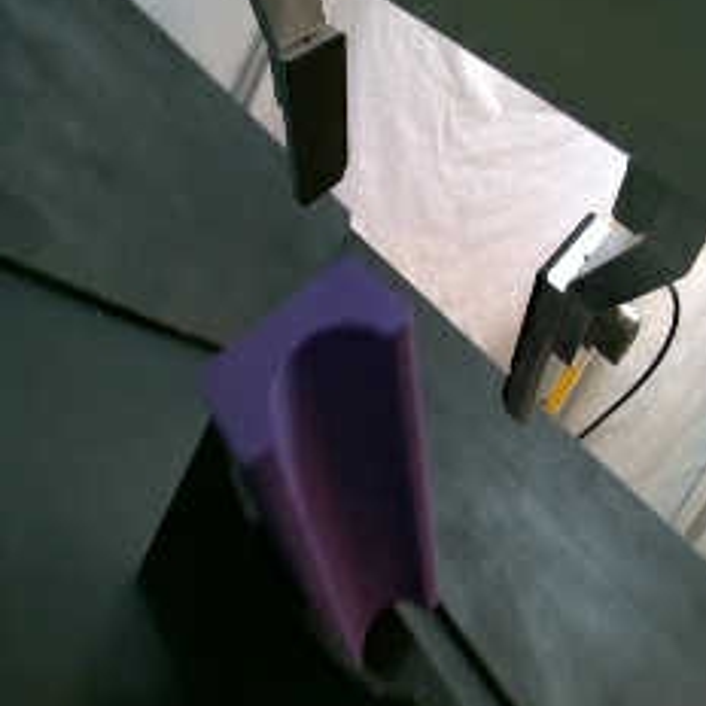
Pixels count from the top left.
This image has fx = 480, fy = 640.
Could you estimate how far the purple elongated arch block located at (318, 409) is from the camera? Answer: The depth is 16.0 centimeters.
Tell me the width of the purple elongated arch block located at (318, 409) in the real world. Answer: 6.1 centimeters, roughly.
